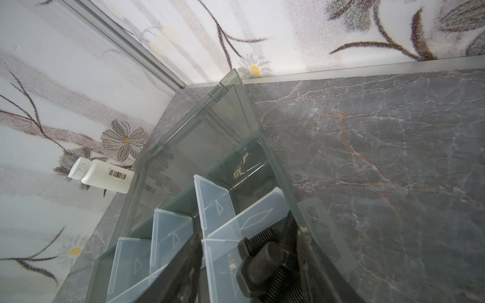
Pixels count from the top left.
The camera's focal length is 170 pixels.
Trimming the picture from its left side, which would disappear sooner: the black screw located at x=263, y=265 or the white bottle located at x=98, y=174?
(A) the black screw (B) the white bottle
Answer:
(B)
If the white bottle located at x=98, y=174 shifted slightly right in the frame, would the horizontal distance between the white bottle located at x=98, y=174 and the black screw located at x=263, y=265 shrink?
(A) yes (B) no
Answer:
(A)
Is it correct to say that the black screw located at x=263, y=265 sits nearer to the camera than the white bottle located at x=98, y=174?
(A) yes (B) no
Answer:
(A)
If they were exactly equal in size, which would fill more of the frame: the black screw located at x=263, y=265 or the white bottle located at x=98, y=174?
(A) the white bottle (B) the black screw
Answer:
(B)
